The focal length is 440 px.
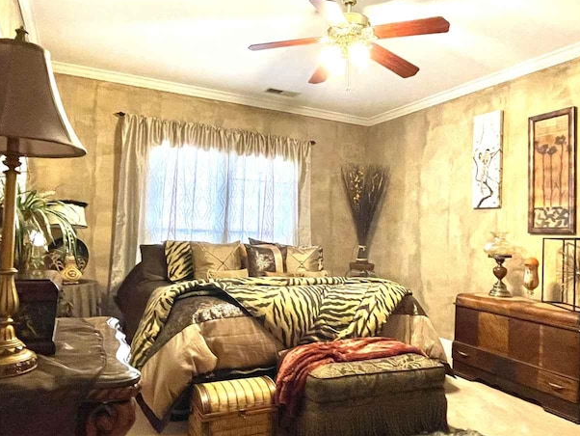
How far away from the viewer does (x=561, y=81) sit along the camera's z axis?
11.6 ft

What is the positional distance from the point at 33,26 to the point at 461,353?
4.21 meters

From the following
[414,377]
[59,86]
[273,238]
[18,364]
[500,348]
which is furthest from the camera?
[273,238]

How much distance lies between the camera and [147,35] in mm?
3480

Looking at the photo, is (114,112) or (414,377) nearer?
(414,377)

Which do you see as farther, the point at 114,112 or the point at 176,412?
the point at 114,112

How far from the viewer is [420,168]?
4.89m

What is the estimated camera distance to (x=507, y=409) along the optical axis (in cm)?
295

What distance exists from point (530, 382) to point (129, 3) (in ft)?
12.3

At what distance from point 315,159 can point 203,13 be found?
103 inches

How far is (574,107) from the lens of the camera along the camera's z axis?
3.42 meters

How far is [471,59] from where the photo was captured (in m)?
3.70

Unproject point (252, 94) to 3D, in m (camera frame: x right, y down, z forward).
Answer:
(-0.41, -1.36, 4.88)

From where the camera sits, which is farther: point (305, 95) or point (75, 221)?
point (305, 95)

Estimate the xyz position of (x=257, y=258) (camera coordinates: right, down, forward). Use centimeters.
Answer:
(-29, 36, 403)

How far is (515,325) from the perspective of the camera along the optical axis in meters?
3.20

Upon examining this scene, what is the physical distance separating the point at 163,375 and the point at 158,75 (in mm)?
3067

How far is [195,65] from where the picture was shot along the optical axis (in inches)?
160

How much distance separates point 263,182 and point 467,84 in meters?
2.31

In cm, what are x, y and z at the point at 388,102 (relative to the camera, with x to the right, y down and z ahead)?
(111, -129, 499)

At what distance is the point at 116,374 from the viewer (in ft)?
3.27

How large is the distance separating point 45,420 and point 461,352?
3391mm

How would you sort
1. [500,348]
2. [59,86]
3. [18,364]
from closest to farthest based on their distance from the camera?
[18,364]
[500,348]
[59,86]
